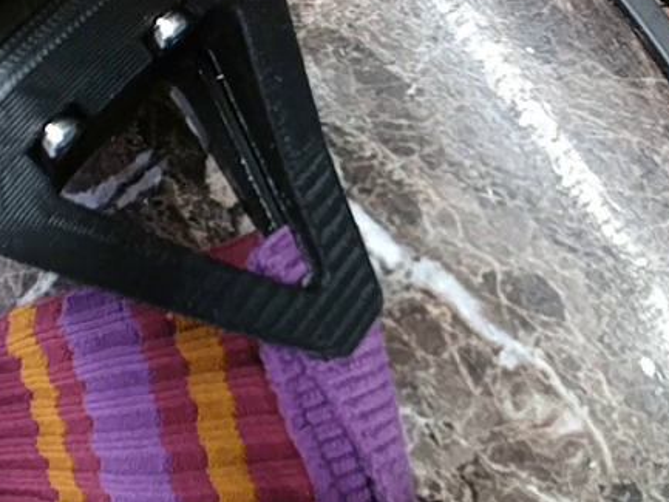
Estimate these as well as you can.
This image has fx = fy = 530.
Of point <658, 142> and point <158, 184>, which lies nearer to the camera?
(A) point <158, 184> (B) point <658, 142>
(B) point <658, 142>
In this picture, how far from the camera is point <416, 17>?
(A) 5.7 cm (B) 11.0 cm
(B) 11.0 cm
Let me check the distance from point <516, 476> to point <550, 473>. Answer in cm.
0.8 cm.
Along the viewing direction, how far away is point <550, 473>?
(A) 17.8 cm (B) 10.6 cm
(B) 10.6 cm
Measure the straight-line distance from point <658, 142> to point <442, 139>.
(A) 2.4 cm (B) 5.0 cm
(B) 5.0 cm
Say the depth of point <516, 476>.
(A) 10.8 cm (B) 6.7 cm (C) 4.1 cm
(A) 10.8 cm
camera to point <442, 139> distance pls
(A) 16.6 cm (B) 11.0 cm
(B) 11.0 cm
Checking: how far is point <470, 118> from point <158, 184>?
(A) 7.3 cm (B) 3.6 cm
(A) 7.3 cm
